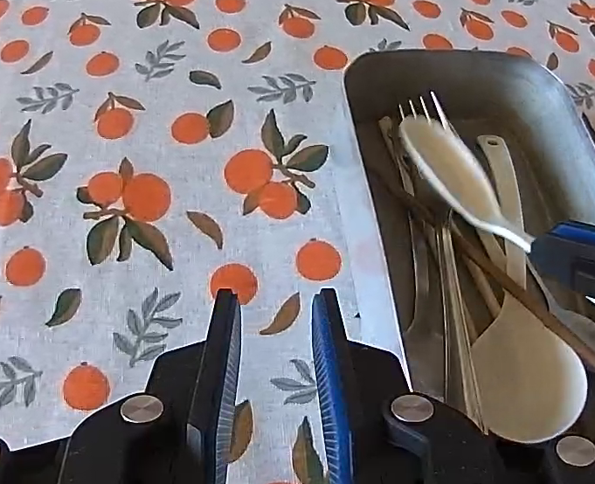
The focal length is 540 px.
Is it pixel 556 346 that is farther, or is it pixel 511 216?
pixel 511 216

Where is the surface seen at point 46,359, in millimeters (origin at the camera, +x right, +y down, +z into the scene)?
(-110, 55, 217)

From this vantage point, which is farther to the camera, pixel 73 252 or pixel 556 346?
pixel 73 252

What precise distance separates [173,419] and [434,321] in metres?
0.178

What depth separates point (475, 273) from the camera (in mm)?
240

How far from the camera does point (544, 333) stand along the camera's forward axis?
0.213m

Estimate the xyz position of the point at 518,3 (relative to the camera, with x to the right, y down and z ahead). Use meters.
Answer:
(0.177, -0.183, 0.367)

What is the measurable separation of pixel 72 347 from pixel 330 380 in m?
0.164

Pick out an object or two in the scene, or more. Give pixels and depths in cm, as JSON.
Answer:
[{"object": "white spoon", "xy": [444, 163], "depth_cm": 23.5}, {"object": "tablecloth", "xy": [103, 14], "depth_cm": 32.2}, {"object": "brown chopstick", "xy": [498, 277], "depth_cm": 22.7}, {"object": "metal tray", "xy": [453, 64], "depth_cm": 25.7}]

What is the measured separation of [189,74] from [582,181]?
226 millimetres

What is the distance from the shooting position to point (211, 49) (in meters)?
0.312

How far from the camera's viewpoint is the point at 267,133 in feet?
0.934

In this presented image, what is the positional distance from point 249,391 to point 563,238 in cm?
14.0

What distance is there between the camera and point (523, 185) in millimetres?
281

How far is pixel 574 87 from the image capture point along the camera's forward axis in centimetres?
32.7

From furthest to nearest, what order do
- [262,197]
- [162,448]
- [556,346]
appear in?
1. [262,197]
2. [556,346]
3. [162,448]

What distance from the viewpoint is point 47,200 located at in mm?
253

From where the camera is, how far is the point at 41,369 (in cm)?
21.4
